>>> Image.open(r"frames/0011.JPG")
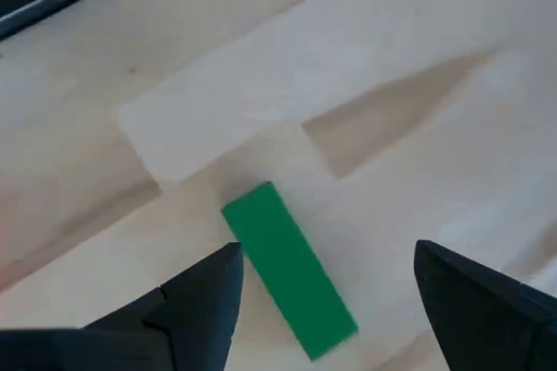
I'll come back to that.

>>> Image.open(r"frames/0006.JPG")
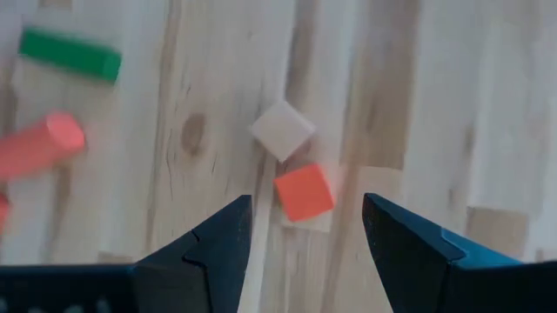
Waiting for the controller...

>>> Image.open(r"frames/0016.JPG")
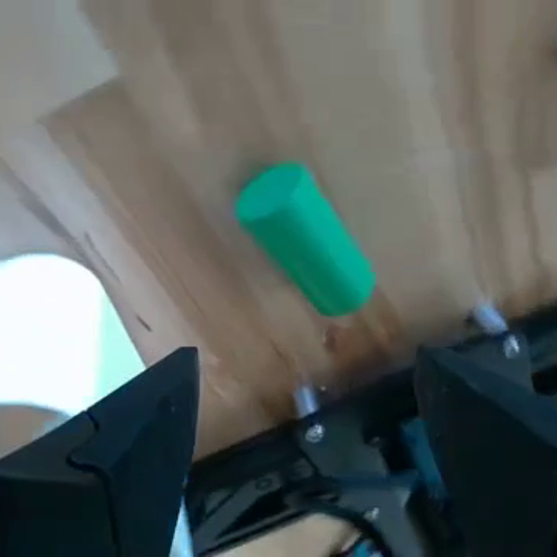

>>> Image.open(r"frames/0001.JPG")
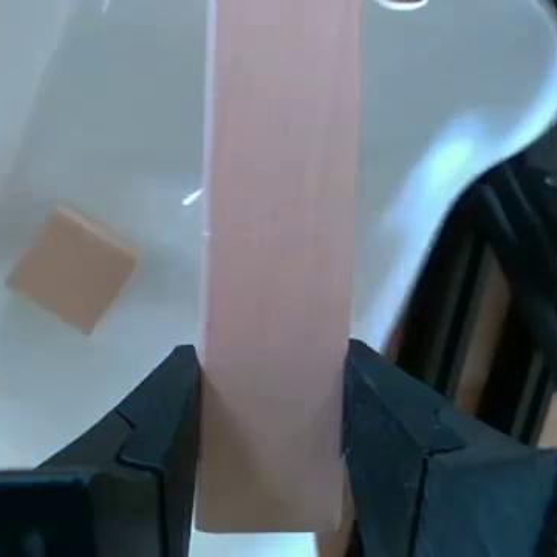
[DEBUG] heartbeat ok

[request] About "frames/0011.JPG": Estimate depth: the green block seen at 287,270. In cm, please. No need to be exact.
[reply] 15 cm.
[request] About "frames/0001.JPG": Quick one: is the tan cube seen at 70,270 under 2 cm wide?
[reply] No.
